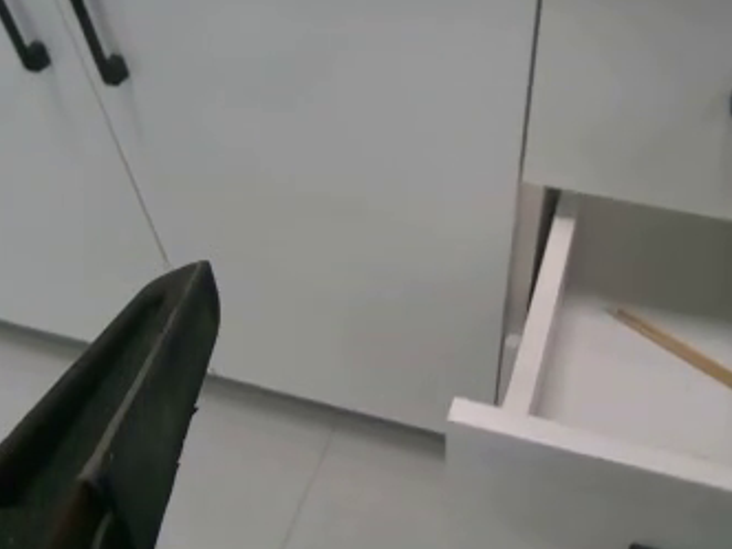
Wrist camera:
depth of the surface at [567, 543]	492 mm
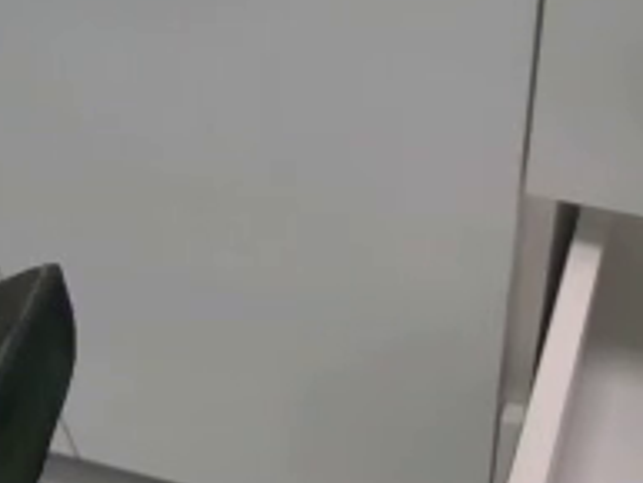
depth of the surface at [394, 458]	814 mm
